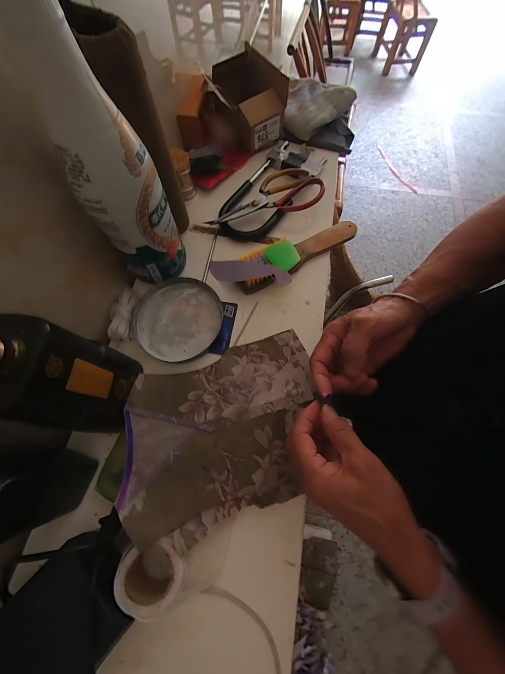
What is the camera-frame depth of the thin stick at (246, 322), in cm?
37.2
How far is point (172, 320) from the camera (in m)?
0.357
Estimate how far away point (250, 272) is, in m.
0.362
